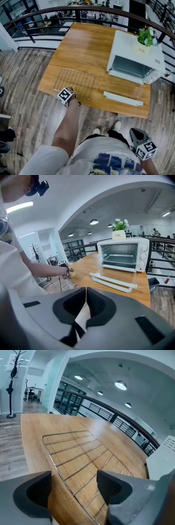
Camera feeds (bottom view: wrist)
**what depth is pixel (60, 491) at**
7.9 cm

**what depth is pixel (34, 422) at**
17.7 cm

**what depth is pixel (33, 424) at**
16.9 cm

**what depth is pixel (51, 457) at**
12.1 cm

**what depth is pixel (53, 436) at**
17.0 cm

